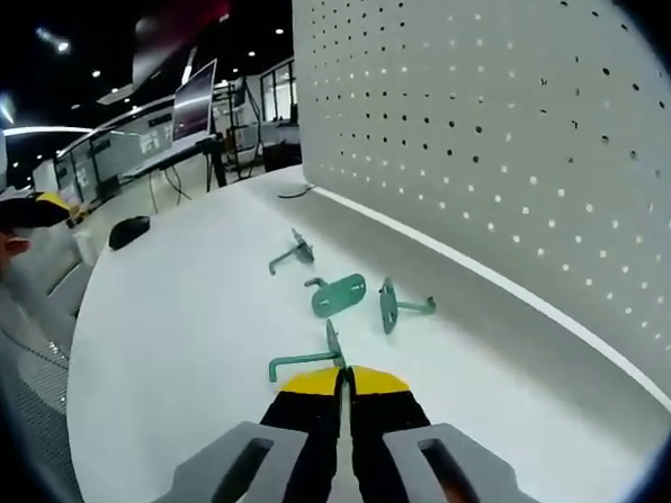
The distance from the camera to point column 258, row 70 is 479.1 cm.
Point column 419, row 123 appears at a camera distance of 18.7 cm.
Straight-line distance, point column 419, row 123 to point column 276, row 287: 19.8 cm.
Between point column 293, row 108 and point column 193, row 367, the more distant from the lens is point column 293, row 108.
